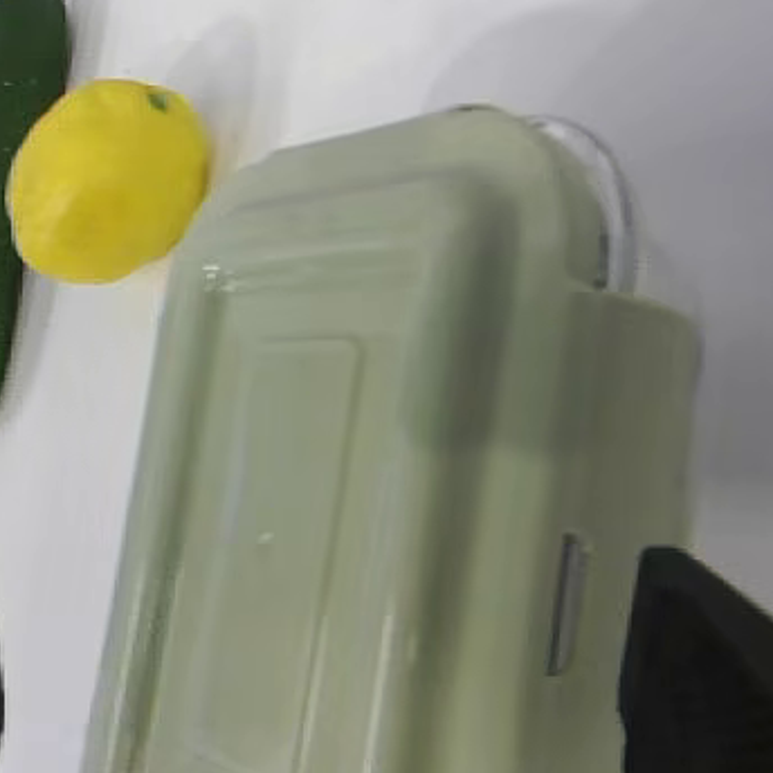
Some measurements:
Q1. Nudging the lemon so it sits nearer the image's vertical centre line means moving it which way, right or left?
[A] left [B] right
A1. B

Q2. Moving the lemon away from the photo's centre by pushing: which side is the pusher on, left or right?
[A] left [B] right
A2. B

